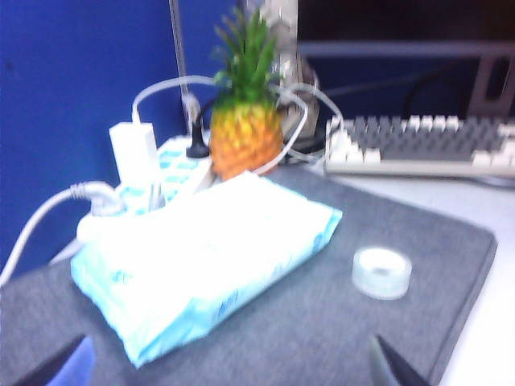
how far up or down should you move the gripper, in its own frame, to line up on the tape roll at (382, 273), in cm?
12.6 centimeters down
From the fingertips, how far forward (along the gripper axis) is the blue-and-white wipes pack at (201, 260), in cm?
around 14.6 centimeters
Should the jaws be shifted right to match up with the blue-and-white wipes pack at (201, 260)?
nope
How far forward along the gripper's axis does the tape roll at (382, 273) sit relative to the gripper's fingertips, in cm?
around 17.1 centimeters
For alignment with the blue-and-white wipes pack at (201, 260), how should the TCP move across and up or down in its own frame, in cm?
3.8 centimeters to the left, 9.4 centimeters down
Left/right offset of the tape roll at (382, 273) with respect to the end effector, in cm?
10.6 centimeters to the right
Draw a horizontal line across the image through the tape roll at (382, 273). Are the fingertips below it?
yep
